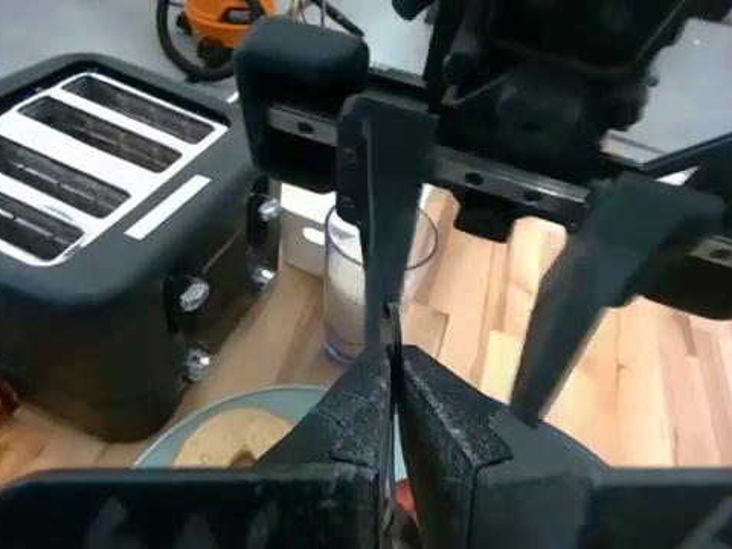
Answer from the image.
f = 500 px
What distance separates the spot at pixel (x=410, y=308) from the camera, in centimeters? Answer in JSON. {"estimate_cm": 50.7}
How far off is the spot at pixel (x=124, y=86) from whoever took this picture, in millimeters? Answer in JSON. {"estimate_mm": 410}
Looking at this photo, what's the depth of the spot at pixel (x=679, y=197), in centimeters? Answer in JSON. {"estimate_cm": 13.0}
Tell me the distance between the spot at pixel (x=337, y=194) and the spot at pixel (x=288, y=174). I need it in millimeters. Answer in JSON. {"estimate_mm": 27}
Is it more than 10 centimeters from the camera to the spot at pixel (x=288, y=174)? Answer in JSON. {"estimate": true}
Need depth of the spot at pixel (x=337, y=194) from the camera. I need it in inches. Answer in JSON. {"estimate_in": 6.9}
